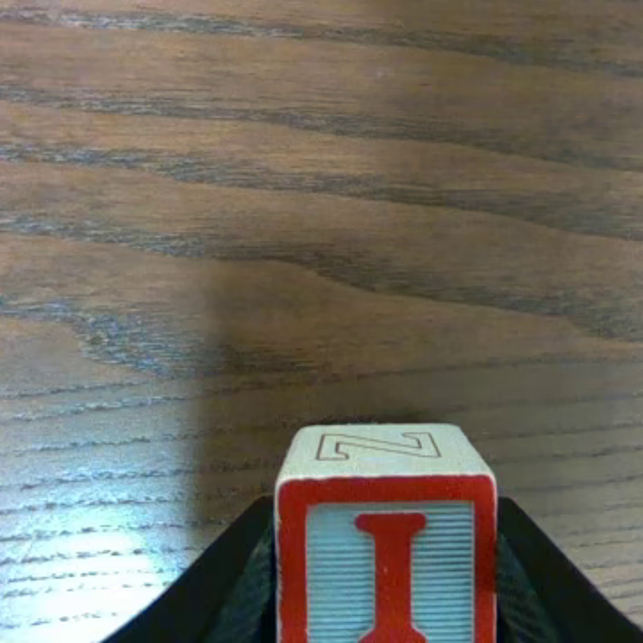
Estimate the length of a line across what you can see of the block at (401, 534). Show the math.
Actual size ≈ 3.0 cm
Edge pixels: (277, 534), (495, 534)
Apparent size = 495 - 277 = 218 px
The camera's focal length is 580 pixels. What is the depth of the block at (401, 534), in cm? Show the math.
Depth = focal length * actual size / apparent size = 580 * 3.0 / 218 = 8.0 cm
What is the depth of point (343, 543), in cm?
7.8
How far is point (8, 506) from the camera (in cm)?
10.2
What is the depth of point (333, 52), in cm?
10.6
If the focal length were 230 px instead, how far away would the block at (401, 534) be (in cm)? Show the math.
Depth = focal length * actual size / apparent size = 230 * 3.0 / 218 = 3.2 cm
